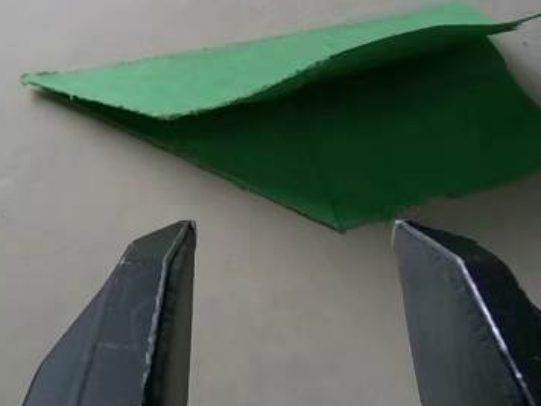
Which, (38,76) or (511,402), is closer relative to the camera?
(511,402)

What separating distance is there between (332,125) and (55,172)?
8.2 centimetres

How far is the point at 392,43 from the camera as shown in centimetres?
17.5

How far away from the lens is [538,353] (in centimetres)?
6.4

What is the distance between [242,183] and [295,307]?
40 mm

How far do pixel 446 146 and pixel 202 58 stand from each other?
8.1 centimetres

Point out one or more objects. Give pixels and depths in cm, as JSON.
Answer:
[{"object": "paper", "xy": [342, 114], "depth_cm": 18.5}]

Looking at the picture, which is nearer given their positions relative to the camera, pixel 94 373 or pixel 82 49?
pixel 94 373

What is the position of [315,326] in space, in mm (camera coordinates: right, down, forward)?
(11, 30, 146)

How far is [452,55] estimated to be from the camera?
19.9 cm

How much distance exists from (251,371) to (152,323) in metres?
0.078

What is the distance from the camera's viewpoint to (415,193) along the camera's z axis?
17.0 cm

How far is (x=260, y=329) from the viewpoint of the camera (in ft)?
0.476

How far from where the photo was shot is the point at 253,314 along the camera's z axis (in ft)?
0.484

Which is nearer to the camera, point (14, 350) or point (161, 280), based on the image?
point (161, 280)

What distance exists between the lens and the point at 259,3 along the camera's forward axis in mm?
210

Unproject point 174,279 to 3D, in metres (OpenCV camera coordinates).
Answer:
(-0.012, 0.009, 0.073)

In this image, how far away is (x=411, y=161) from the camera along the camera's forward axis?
0.580 feet
